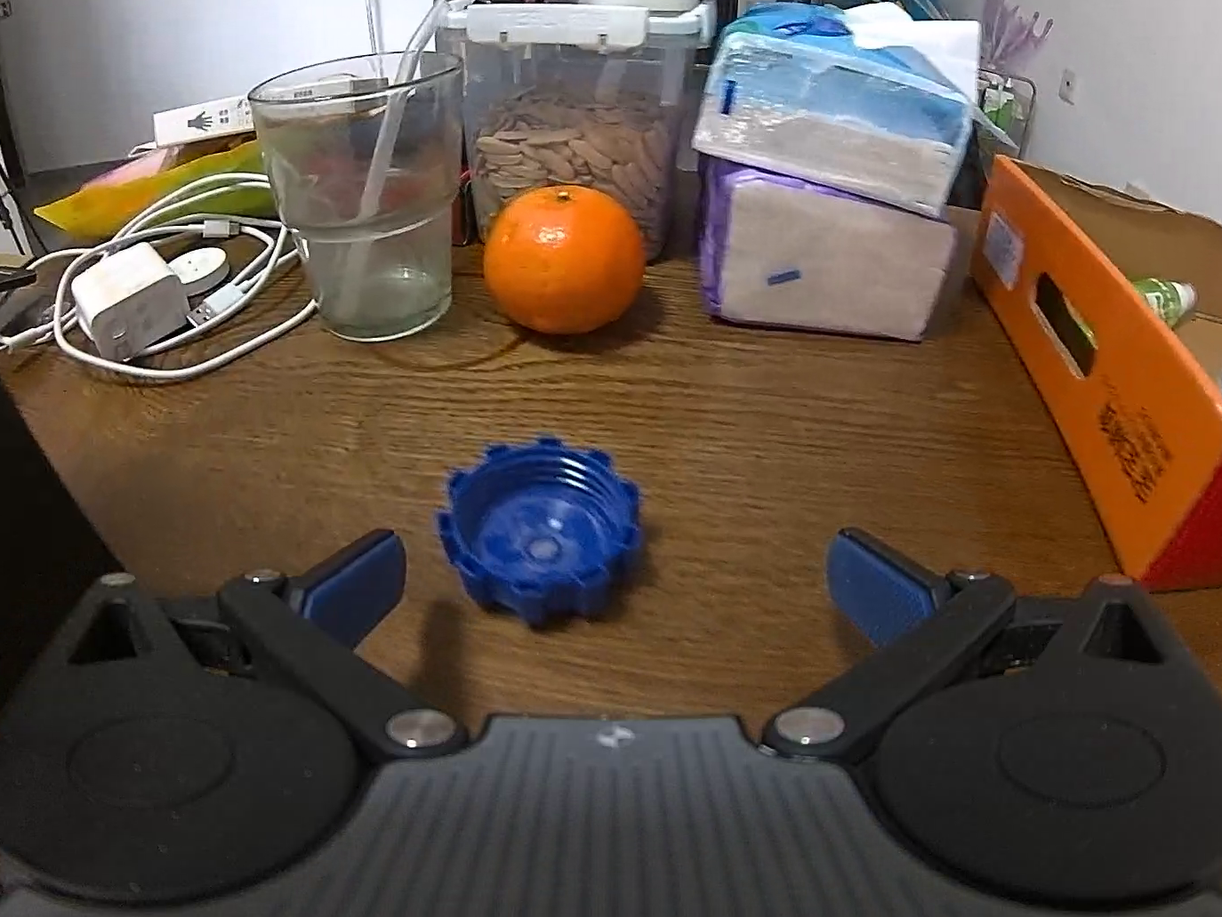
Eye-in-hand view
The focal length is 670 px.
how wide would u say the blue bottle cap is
5.2 centimeters.
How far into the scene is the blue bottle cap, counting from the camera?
18.0 centimeters.
